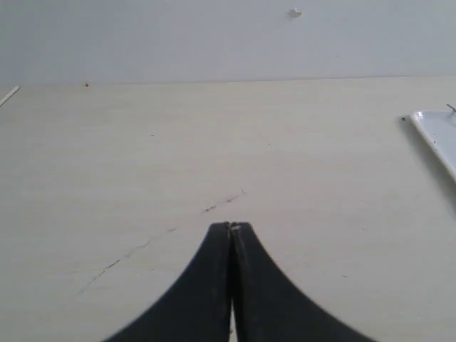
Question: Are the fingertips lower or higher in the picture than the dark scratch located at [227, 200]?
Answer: lower

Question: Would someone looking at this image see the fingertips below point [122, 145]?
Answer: yes

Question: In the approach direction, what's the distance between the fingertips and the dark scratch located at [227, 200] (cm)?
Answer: 25.2

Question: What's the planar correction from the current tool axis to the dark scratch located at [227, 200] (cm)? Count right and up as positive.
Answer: (-0.1, -11.5)

